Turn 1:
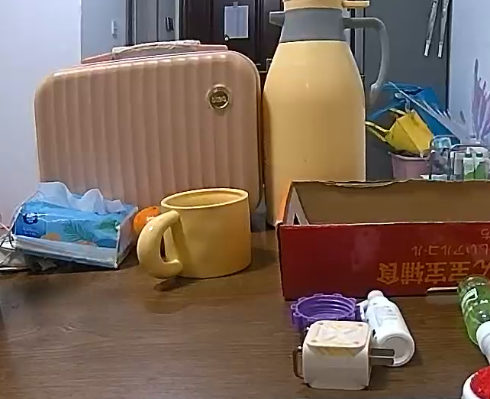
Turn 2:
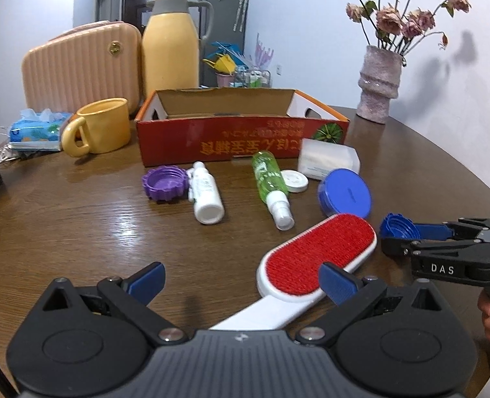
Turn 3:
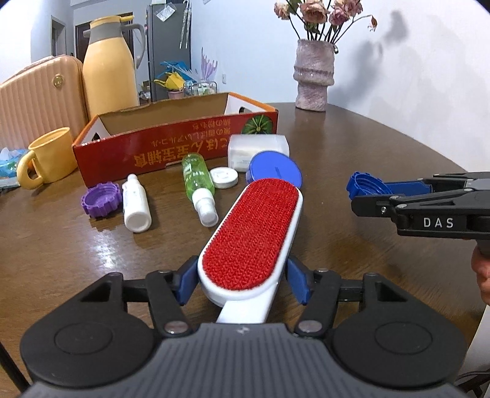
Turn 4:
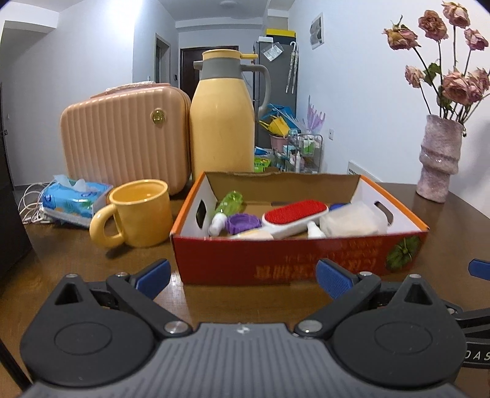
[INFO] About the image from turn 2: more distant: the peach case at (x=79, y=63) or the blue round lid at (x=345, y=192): peach case
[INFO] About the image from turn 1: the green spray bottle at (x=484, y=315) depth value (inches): 15.1
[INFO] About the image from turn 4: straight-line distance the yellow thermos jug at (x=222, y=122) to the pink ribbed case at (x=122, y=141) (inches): 8.1
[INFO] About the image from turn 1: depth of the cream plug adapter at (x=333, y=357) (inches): 13.7
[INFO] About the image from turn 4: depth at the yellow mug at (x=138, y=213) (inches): 11.6
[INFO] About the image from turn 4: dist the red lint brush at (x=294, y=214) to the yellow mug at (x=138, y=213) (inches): 9.3
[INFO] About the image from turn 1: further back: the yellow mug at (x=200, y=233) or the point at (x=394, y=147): point at (x=394, y=147)
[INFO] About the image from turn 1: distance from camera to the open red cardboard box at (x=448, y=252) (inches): 19.0
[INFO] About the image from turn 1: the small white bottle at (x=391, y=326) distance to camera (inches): 14.9
